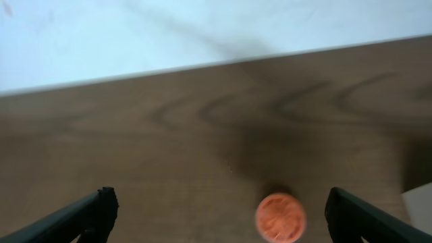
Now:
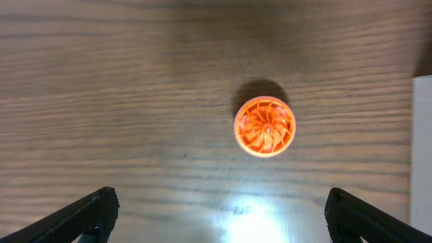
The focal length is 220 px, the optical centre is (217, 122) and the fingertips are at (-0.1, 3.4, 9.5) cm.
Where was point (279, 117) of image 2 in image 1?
[291, 212]
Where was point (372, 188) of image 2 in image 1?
out of view
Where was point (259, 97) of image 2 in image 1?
[277, 194]
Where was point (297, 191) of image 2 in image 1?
out of view
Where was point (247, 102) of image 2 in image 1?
[267, 197]
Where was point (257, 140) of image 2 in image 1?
[272, 228]
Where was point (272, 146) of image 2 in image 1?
[285, 235]
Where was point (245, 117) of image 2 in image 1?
[264, 208]
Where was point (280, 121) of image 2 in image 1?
[291, 215]
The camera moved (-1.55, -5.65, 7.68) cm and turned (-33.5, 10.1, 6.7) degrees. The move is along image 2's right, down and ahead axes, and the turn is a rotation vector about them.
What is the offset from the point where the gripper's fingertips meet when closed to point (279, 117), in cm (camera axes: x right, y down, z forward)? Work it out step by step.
Same point in image 1: (291, 212)
Lens distortion: small
With the camera's turn undone = (291, 212) rotated by (33.5, -10.1, -6.7) degrees = (248, 71)
Disparity in y = 71 - 117 = -46 px
Pixels from centre = 71 - 122 = -51 px
Depth = (focal length * move down - pixels from centre * move ahead) / disparity = (220 * (-5.65) - (-51) * 7.68) / (-46) = (-1243 - (-391.68)) / (-46) = -851.32 / (-46) = 18.5 cm
Right of the camera = (x - centre x) * depth / focal length = (279 - 217) * 18.5 / 220 = 5.2 cm
Down from the camera = (y - centre y) * depth / focal length = (117 - 122) * 18.5 / 220 = -0.4 cm
From the fingertips = (right, down, depth) - fingertips = (5.2, -0.4, 18.5) - (-0.1, 3.4, 9.5) = (5.3, -3.8, 9.0) cm
If I closed now, would that point be between the fingertips? no
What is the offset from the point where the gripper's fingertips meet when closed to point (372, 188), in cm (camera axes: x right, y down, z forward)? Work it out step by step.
Same point in image 1: out of view, so can't triangulate
Estimated depth ~ 21.4 cm
Right of the camera ~ 15.2 cm
Down from the camera ~ 6.6 cm
From the fingertips = (right, down, depth) - fingertips = (15.2, 6.6, 21.4) - (-0.1, 3.4, 9.5) = (15.3, 3.2, 11.9) cm
If I closed now, would that point be between the fingertips? no
